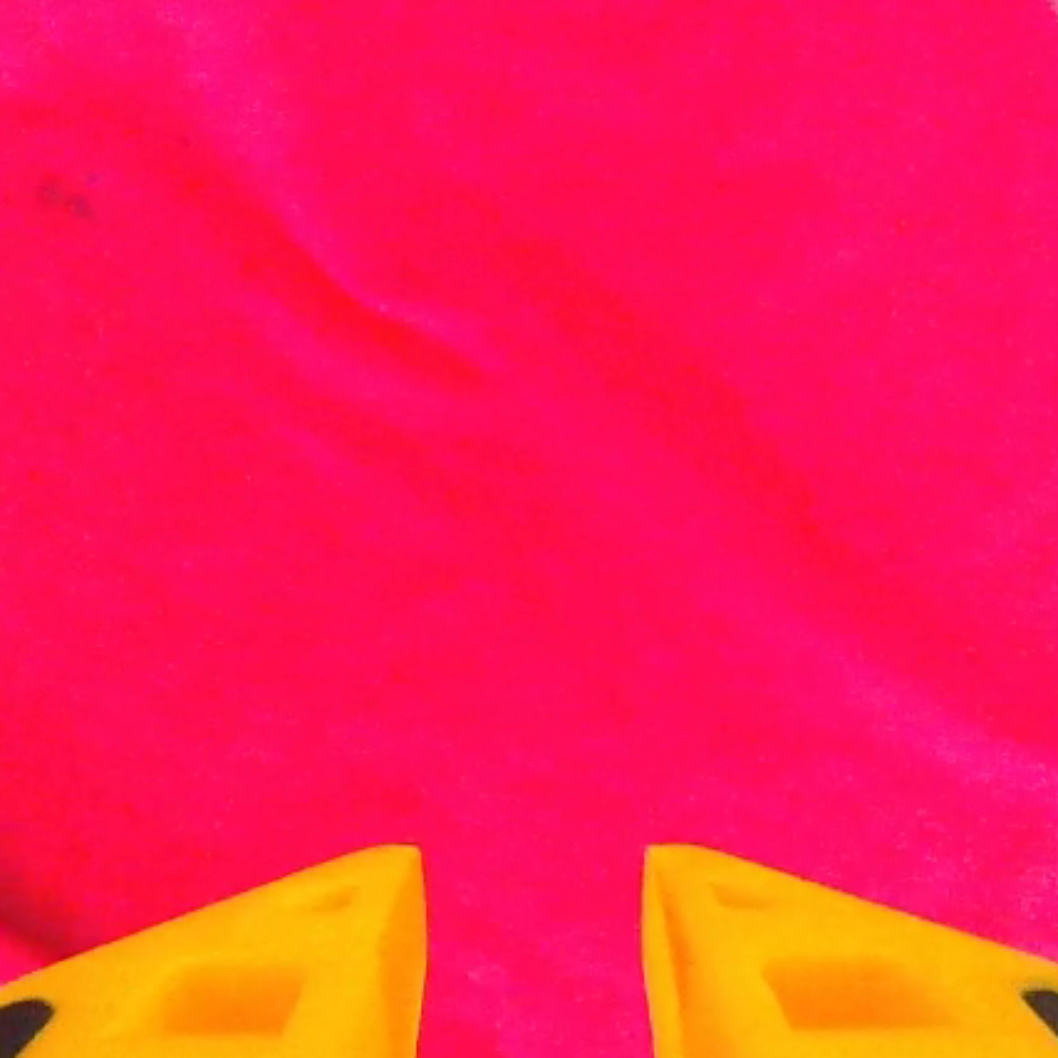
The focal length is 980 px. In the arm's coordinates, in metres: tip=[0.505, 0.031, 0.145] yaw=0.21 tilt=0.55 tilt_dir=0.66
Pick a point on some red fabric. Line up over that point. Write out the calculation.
Red fabric: at (531, 407)
Spot straight below the gripper: (234, 583)
Gap right in the image ≈ 0.068 m
Gap up in the image ≈ 0.032 m
Image right, in the arm's axes = (cos(yaw), sin(yaw)) = (cos(0.21), sin(0.21)) = (0.978, 0.208)
Image up, in the arm's axes = (-sin(yaw), cos(yaw)) = (-0.208, 0.978)
Move = gap right × image right + gap up × image up = 0.068 × (0.978, 0.208) + 0.032 × (-0.208, 0.978) = (0.060, 0.045) m
Target = tip + move = (0.505, 0.031) + (0.060, 0.045) = (0.565, 0.076) m
Length of the move = √(0.060² + 0.045²) = 0.075 m
Lined up already (within 0.02 m)? 0.075 ≥ 0.02, so no
